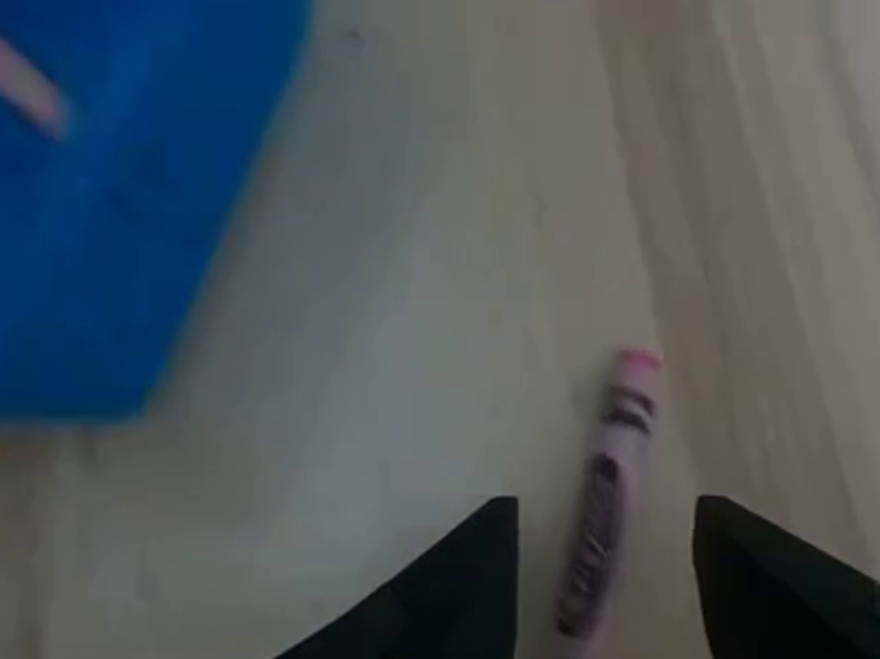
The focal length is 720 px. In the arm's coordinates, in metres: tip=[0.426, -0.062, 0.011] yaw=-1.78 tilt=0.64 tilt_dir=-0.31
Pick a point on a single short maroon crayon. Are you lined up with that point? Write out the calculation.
Single short maroon crayon: at (594, 519)
Spot straight below the gripper: (600, 532)
Error right in the image ≈ -0.001 m
Error up in the image ≈ 0.002 m
Image right, in the arm's axes = (cos(yaw), sin(yaw)) = (cos(-1.78), sin(-1.78)) = (-0.208, -0.978)
Image up, in the arm's axes = (-sin(yaw), cos(yaw)) = (0.978, -0.208)
Move = error right × image right + error up × image up = -0.001 × (-0.208, -0.978) + 0.002 × (0.978, -0.208) = (0.002, 0.001) m
New position = tip + move = (0.426, -0.062) + (0.002, 0.001) = (0.428, -0.061) m
Distance to move = √(0.002² + 0.001²) = 0.002 m
Lined up (within 0.02 m)? 0.002 < 0.02, so yes
